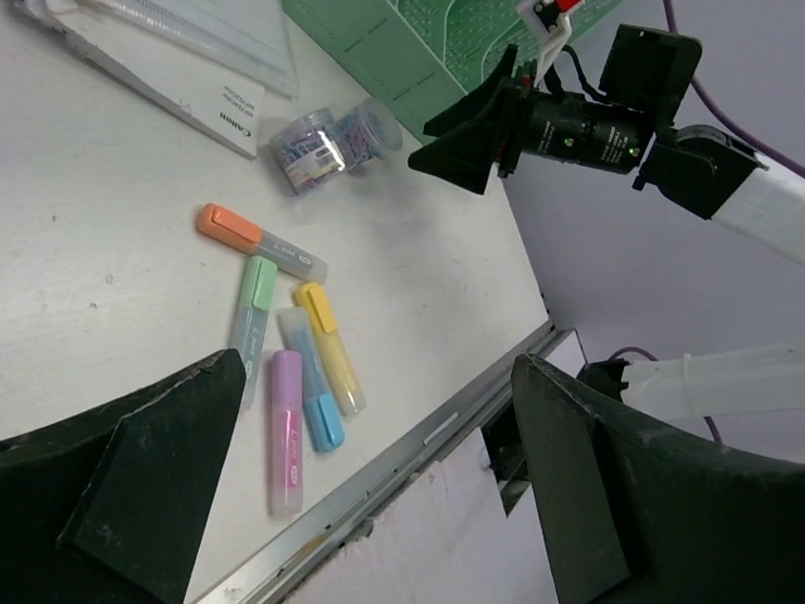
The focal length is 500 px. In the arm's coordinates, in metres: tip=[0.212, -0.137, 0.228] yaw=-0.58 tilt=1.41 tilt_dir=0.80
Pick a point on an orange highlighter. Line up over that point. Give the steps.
Orange highlighter: at (219, 223)
Spot straight below the gripper: (96, 440)
Offset right in the image ≈ 0.037 m
Offset up in the image ≈ 0.157 m
Image right, in the arm's axes = (cos(yaw), sin(yaw)) = (cos(-0.58), sin(-0.58)) = (0.836, -0.548)
Image up, in the arm's axes = (-sin(yaw), cos(yaw)) = (0.548, 0.836)
Move = offset right × image right + offset up × image up = 0.037 × (0.836, -0.548) + 0.157 × (0.548, 0.836) = (0.117, 0.111) m
Goal = tip + move = (0.212, -0.137) + (0.117, 0.111) = (0.329, -0.026) m
Length of the move = √(0.117² + 0.111²) = 0.161 m
Already lined up (within 0.02 m)? 0.161 ≥ 0.02, so no
